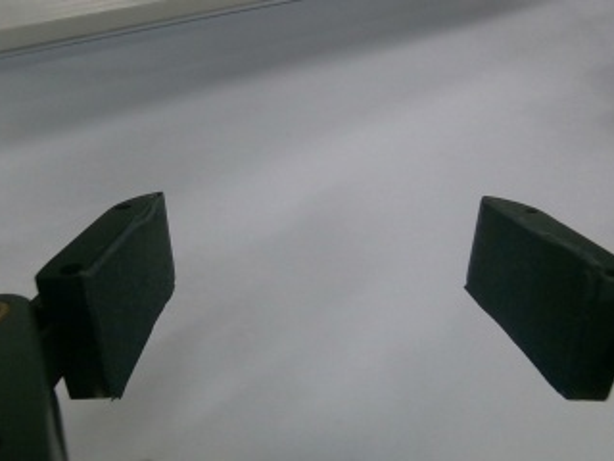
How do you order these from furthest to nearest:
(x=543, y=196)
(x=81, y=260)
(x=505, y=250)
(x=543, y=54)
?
(x=543, y=54) → (x=543, y=196) → (x=505, y=250) → (x=81, y=260)

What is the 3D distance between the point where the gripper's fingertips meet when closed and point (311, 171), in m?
0.082

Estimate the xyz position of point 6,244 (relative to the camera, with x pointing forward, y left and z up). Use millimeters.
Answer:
(137, 102, -5)

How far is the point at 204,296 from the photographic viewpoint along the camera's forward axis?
0.486 feet

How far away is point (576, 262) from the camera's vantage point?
0.253ft

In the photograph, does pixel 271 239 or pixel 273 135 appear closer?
pixel 271 239

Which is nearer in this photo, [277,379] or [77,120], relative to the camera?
[277,379]

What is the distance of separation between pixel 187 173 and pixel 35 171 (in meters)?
0.055

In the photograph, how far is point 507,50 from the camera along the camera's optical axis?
0.901 feet

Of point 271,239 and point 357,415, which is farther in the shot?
point 271,239

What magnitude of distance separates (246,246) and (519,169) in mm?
155

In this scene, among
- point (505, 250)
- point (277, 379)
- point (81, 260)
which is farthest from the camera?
point (277, 379)

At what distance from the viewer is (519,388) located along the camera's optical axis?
0.546 ft

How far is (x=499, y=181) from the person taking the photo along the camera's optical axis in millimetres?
217

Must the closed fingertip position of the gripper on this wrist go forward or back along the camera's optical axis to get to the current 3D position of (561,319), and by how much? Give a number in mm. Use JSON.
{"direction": "back", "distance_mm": 29}

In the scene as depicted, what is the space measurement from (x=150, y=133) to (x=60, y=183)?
0.041 meters

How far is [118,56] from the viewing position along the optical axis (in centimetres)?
18.5

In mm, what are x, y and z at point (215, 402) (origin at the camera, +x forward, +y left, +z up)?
(134, 30, -56)

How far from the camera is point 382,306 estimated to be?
16.6 cm

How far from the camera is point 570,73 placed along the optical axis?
0.928ft

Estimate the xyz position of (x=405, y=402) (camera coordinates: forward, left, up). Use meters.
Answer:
(0.151, -0.035, -0.062)

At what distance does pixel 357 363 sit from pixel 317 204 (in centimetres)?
6.7

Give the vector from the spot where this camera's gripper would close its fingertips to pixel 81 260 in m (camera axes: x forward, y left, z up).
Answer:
(-0.038, 0.040, -0.010)

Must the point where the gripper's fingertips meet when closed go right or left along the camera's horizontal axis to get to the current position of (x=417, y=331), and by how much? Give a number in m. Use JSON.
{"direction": "right", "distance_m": 0.042}

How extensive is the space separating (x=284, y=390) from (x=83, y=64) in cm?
16.1

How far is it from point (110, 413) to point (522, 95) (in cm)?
27.1

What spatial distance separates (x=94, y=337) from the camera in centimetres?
6.9
